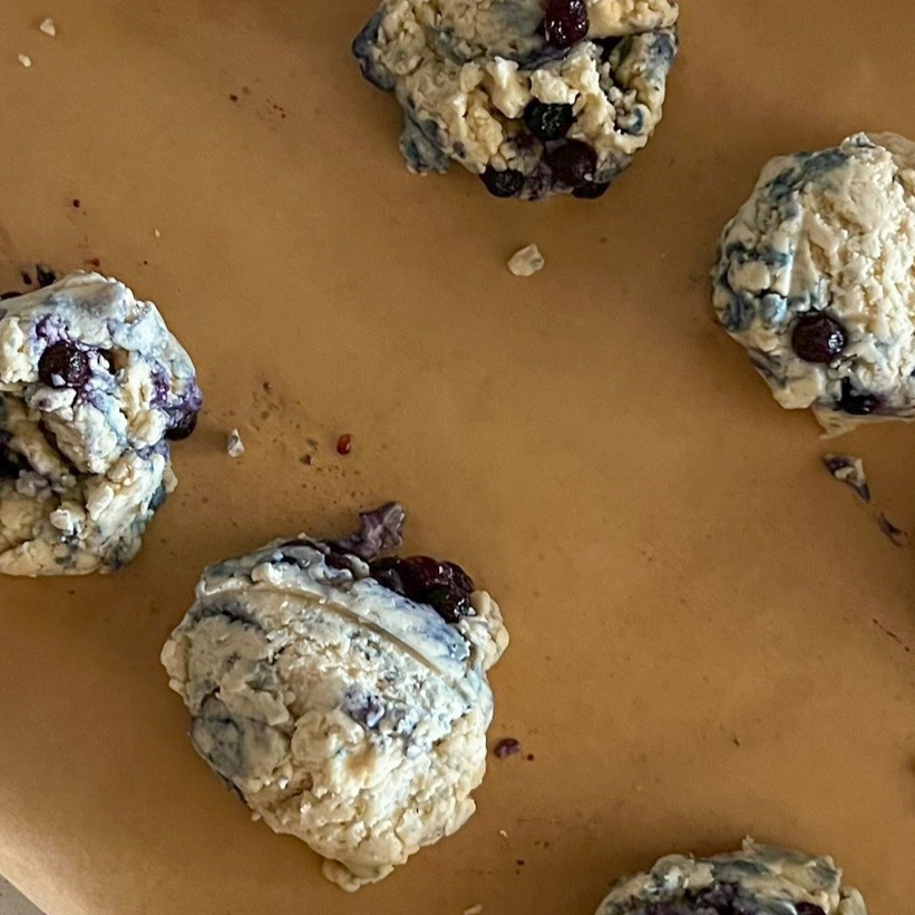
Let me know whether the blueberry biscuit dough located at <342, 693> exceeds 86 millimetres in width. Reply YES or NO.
NO
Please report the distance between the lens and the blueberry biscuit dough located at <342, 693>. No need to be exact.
~392 millimetres
